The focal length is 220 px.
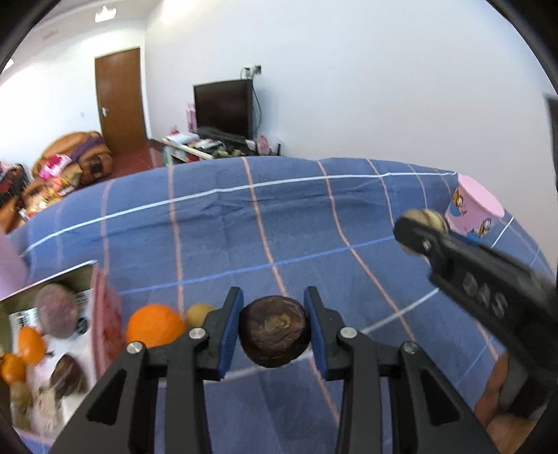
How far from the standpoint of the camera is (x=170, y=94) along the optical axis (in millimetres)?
2114

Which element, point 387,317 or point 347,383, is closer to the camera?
point 347,383

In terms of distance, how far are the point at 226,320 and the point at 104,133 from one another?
420.8cm

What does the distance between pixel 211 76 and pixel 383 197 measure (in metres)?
2.008

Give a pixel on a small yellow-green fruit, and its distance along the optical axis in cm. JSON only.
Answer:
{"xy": [199, 313], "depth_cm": 13.9}

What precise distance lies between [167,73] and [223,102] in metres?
1.685

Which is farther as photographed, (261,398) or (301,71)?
(301,71)

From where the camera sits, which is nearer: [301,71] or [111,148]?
[301,71]

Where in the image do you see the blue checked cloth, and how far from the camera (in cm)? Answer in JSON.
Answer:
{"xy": [279, 226], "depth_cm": 22.9}

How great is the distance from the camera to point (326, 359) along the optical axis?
0.225 feet

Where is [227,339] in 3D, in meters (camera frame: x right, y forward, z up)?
(-0.018, 0.078, -0.040)

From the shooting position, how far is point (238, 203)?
8.78 inches

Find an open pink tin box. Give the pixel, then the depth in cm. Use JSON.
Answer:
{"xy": [102, 307], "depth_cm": 11.5}

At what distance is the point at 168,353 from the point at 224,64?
1992 millimetres

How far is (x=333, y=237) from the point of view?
0.768 feet

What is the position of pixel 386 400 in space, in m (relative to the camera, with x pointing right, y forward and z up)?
(0.082, 0.104, -0.116)

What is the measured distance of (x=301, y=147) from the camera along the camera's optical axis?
1.263 meters

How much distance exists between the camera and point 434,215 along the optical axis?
118mm

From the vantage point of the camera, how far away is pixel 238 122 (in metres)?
1.344

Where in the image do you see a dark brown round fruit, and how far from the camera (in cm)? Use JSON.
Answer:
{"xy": [275, 332], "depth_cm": 9.3}

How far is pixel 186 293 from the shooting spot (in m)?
0.175
